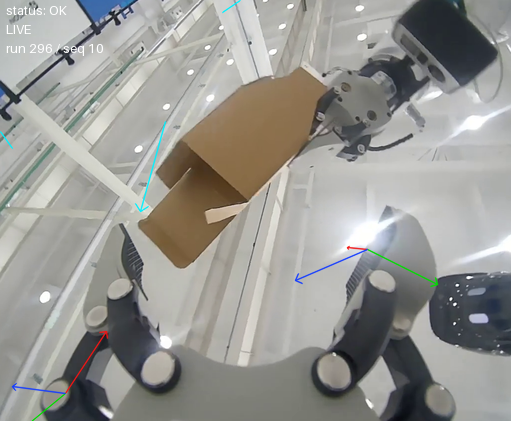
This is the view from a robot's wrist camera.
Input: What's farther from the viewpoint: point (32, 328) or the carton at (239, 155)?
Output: Farther: point (32, 328)
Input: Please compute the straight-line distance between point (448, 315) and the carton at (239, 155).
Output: I get 0.58 m.
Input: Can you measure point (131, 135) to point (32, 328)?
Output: I'd say 4.25 m.
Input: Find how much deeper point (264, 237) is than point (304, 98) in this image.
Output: About 4.16 m.
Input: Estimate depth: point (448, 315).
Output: Approximately 0.50 m.
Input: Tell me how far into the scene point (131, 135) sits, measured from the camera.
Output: 5.40 m or so.
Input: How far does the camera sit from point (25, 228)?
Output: Estimated at 4.33 m.
